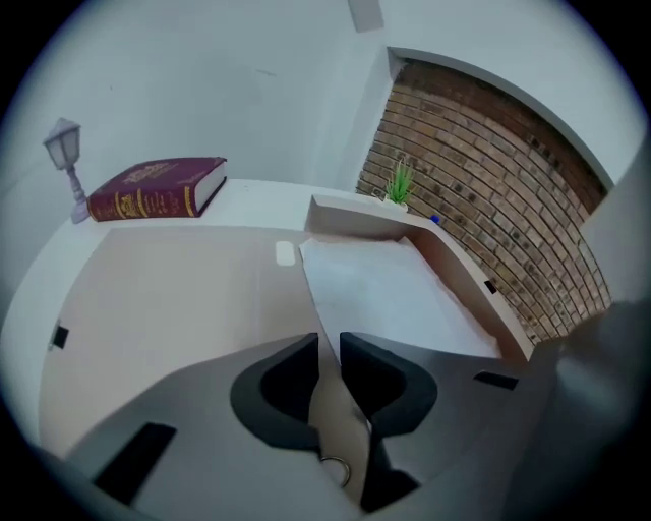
From the camera's point of view, how much farther is the surface at (254, 132) than the small green plant located at (399, 184)? Use inches. Answer in a sentence.
How much farther the surface at (254, 132) is than the small green plant located at (399, 184) from the camera: 5.8 inches.
If I'm looking through this camera, how far away is the surface at (313, 146)? Use inches. Answer in a sentence.
The picture puts the surface at (313, 146) at a depth of 25.1 inches.
As seen in the photo, which lies farther from the camera: the surface at (434, 329) or the surface at (368, 231)? Answer in a sentence.
Of the pair the surface at (434, 329) and the surface at (368, 231), the one farther out is the surface at (368, 231).
Range to the surface at (333, 243)? Use inches. Answer in a sentence.
From the lens, the surface at (333, 243) is about 7.7 inches away.
how far away is the surface at (254, 132) from the small green plant located at (399, 184)
Use inches. Answer in a sentence.
The estimated distance from the surface at (254, 132) to the small green plant located at (399, 184) is 20.6 inches.
How far back from the lens is the surface at (317, 153)? Use inches. Answer in a sentence.
In this image, the depth of the surface at (317, 153) is roughly 26.7 inches.
What distance is the surface at (333, 339) from the camera at? Use inches. Answer in a sentence.
From the viewpoint of this photo, the surface at (333, 339) is 4.4 inches away.
